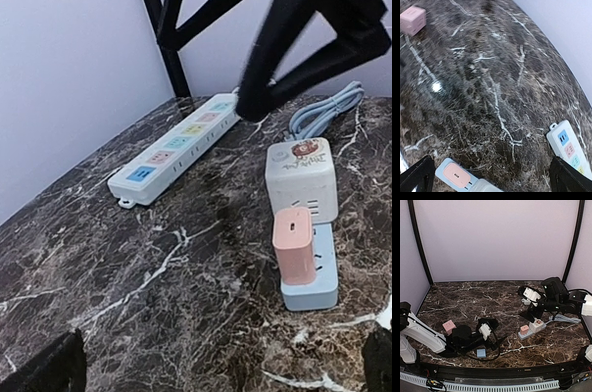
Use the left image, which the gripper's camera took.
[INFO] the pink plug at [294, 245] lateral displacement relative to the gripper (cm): right: 4.6
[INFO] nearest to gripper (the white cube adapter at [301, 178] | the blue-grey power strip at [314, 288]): blue-grey power strip
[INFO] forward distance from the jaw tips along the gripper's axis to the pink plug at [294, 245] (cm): 11.9
